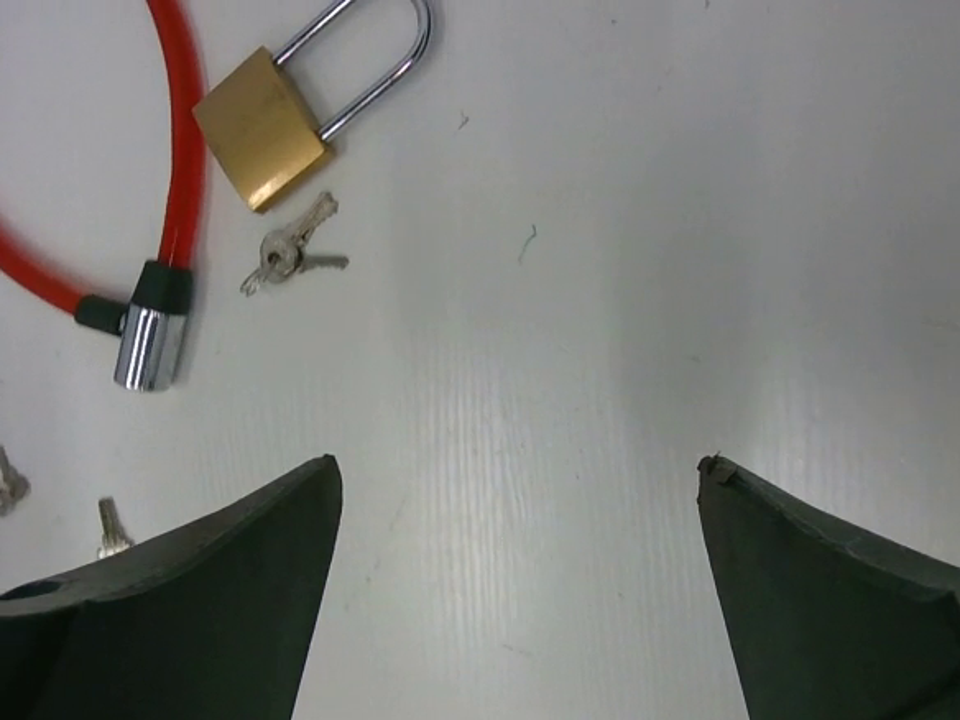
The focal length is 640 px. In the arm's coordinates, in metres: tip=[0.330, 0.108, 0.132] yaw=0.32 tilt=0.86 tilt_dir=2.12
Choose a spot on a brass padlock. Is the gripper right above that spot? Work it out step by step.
Brass padlock: pixel (268, 143)
Going straight down, the gripper lands at: (596, 419)
Offset right in the picture: about -0.139 m
Offset up in the picture: about 0.118 m
Picture right, in the arm's axes = (cos(yaw), sin(yaw)) = (cos(0.32), sin(0.32)) = (0.949, 0.315)
Picture up, in the arm's axes = (-sin(yaw), cos(yaw)) = (-0.315, 0.949)
Move = offset right * picture right + offset up * picture up = -0.139 * (0.949, 0.315) + 0.118 * (-0.315, 0.949) = (-0.169, 0.068) m
New position = tip + move = (0.330, 0.108) + (-0.169, 0.068) = (0.161, 0.176) m
Length of the move = sqrt((-0.169)^2 + 0.068^2) = 0.182 m
Lined up (within 0.02 m)? 0.182 >= 0.02, so no
